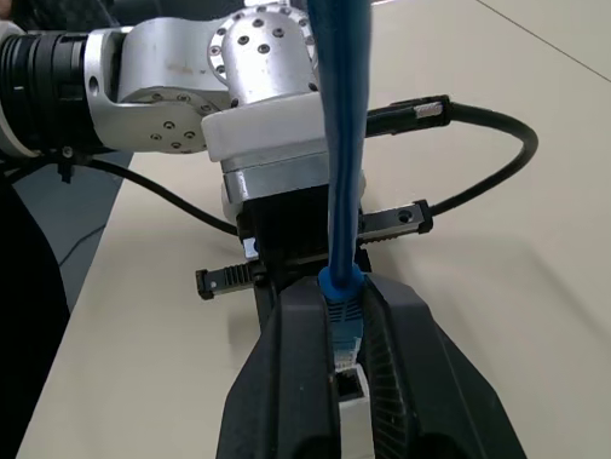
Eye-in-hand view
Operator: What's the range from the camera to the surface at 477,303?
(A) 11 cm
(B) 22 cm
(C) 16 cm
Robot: (B)
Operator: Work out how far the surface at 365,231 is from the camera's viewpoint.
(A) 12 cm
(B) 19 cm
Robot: (B)
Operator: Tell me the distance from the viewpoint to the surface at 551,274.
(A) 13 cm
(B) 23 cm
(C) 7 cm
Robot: (B)
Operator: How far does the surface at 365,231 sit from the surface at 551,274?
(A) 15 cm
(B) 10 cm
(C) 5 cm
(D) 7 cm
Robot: (B)
